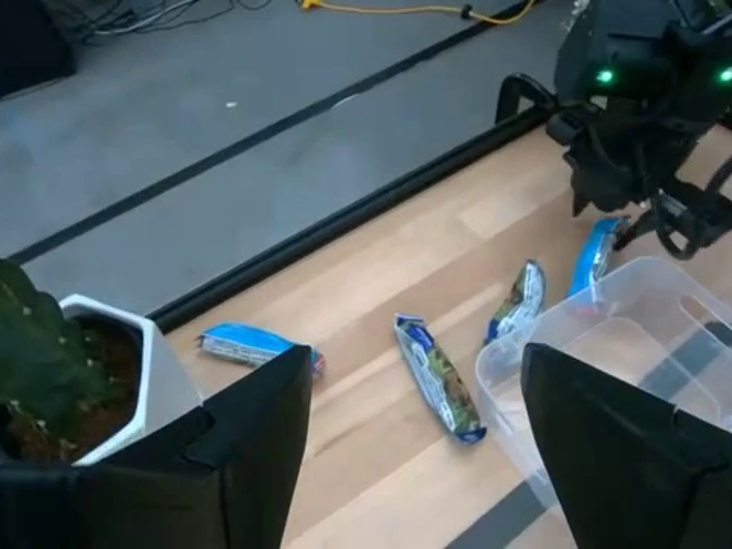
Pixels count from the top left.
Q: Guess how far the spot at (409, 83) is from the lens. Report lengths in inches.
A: 83.9 in.
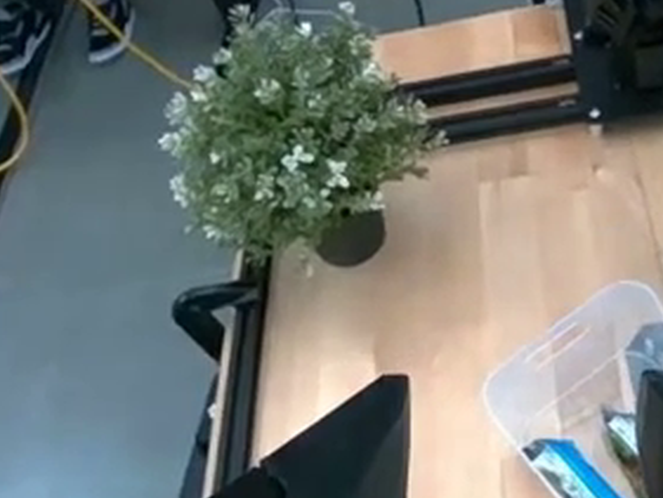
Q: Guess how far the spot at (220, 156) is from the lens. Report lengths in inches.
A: 21.6 in.
